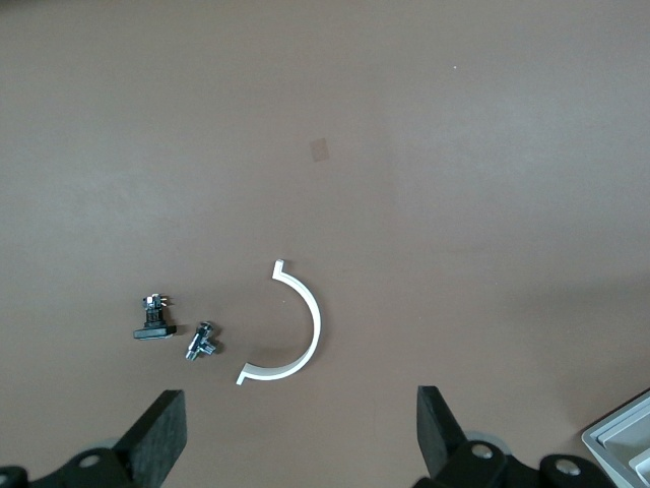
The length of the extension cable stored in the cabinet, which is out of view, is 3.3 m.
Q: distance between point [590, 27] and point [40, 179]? 807 mm.
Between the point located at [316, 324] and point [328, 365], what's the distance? 69 mm.
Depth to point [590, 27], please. 517 mm.
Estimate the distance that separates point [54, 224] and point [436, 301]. 584 mm.
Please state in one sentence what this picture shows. The picture shows a white curved piece and two small dark, metallic objects on a beige-brown surface, with black gripper fingers at the bottom and part of a pale tray-like object at the right edge.
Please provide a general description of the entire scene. A plain beige-brown surface holds a white, C-shaped curved piece and two small black and silver objects to its left. Two dark gripper fingers extend into view along the bottom edge. Part of a light grey, tray-like object is visible at the lower right.
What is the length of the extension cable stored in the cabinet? The extension cable is 3.3 m long.
